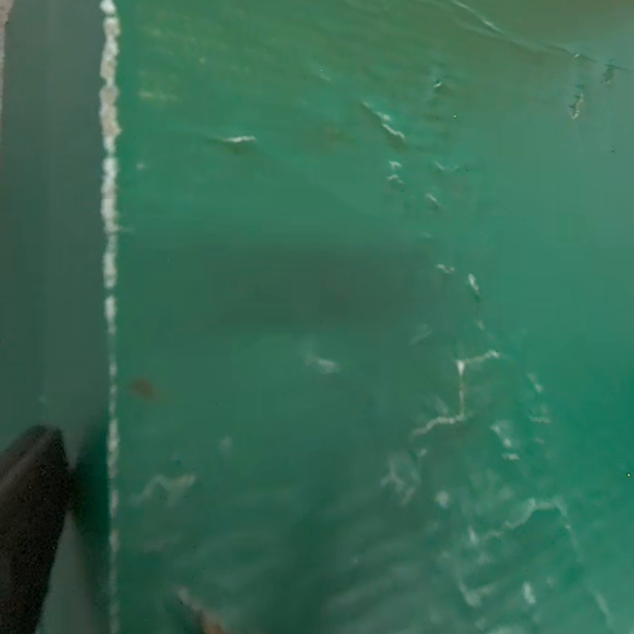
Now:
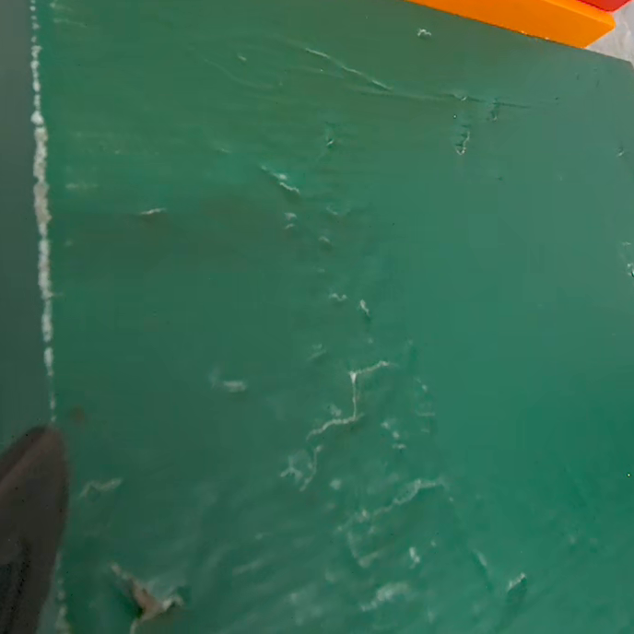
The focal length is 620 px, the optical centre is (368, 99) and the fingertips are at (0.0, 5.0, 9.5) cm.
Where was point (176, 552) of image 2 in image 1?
[257, 576]
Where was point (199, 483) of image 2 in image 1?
[286, 487]
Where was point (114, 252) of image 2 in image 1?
[194, 184]
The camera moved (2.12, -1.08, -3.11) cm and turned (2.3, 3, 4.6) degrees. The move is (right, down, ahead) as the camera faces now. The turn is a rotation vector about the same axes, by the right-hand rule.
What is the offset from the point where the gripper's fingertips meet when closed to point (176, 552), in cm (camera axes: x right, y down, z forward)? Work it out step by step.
Match in image 1: (257, 576)
Lens distortion: small
Corrected for the turn = (257, 576) rotated by (-2.3, -3, -4.6) degrees = (260, 631)
Shift in x = 260 - 176 = 84 px
Pixels from centre = 260 - 368 = -108 px
Depth = (focal length * move right - pixels from centre * move ahead) / shift = (620 * 2.12 - (-108) * (-3.11)) / 84 = (1314.4 - 335.88) / 84 = 978.52 / 84 = 11.6 cm
Right of the camera ≈ -3.6 cm
Down from the camera ≈ 7.9 cm
From the fingertips = (right, down, depth) - fingertips = (-3.6, 7.9, 11.6) - (0.0, 5.0, 9.5) = (-3.6, 2.9, 2.1) cm
If I closed now, would that point be between the fingertips? no
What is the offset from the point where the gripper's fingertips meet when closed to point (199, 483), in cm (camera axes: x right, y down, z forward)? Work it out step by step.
Match in image 1: (286, 487)
Lens distortion: small
Corrected for the turn = (286, 487) rotated by (-2.3, -3, -4.6) degrees = (284, 532)
Shift in x = 284 - 199 = 85 px
Pixels from centre = 284 - 368 = -84 px
Depth = (focal length * move right - pixels from centre * move ahead) / shift = (620 * 2.12 - (-84) * (-3.11)) / 85 = (1314.4 - 261.24) / 85 = 1053.16 / 85 = 12.4 cm
Right of the camera ≈ -3.4 cm
Down from the camera ≈ 7.2 cm
From the fingertips = (right, down, depth) - fingertips = (-3.4, 7.2, 12.4) - (0.0, 5.0, 9.5) = (-3.4, 2.2, 2.9) cm
If I closed now, would that point be between the fingertips? no
